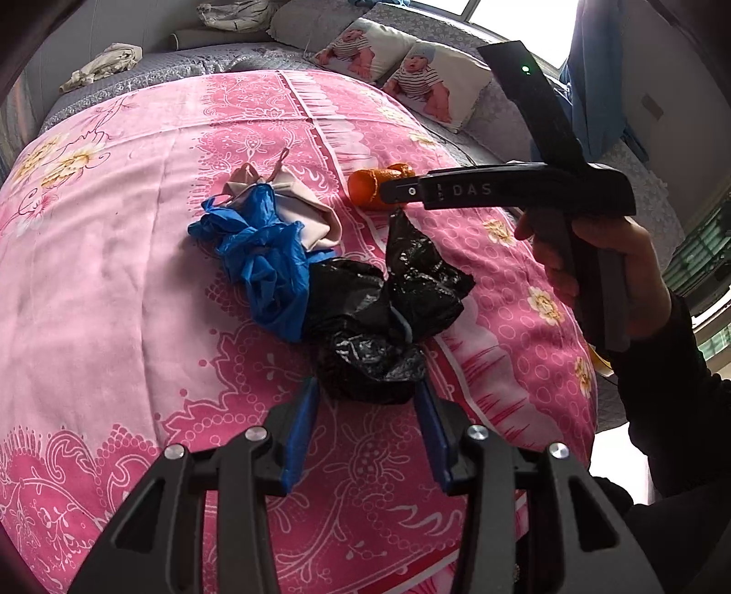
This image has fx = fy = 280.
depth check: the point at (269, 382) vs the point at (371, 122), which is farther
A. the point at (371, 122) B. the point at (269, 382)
A.
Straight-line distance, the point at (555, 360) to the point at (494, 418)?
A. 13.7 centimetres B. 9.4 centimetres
B.
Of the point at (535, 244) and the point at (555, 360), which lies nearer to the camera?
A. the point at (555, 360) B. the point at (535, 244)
B.
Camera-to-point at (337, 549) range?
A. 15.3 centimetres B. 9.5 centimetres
B.
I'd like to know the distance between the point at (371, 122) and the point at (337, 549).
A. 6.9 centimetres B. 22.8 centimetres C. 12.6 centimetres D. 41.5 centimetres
D.
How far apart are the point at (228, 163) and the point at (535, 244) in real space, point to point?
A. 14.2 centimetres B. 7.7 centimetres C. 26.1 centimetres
C.
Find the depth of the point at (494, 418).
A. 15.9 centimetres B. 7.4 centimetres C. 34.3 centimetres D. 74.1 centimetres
A.
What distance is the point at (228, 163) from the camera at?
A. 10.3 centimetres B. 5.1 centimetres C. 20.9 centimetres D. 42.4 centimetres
C.
